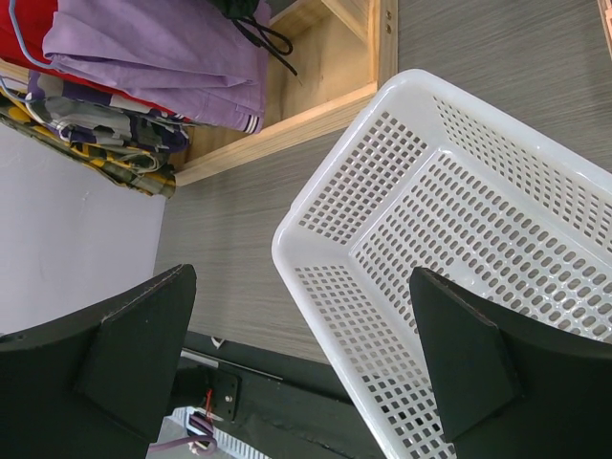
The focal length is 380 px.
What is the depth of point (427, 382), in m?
0.383
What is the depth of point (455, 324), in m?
0.101
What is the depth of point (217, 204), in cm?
75.5
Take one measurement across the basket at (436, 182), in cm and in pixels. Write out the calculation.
True size: about 26.8 cm
Edge pixels: (319, 342), (577, 155)
Apparent size = sqrt((577 - 319)^2 + (342 - 155)^2) = 319 px
